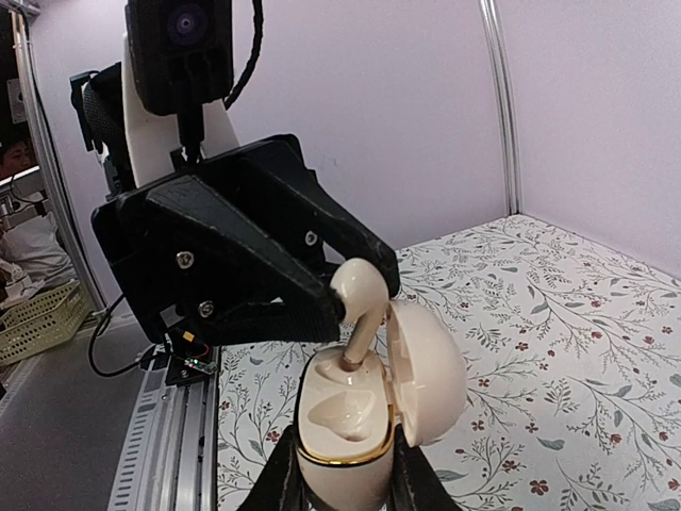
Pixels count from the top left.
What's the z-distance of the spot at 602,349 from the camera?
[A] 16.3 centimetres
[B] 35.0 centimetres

[B] 35.0 centimetres

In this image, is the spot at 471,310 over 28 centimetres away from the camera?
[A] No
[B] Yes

[B] Yes

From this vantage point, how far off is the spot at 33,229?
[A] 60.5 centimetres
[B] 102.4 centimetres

[B] 102.4 centimetres

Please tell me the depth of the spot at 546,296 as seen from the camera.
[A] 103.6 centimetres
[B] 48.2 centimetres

[B] 48.2 centimetres

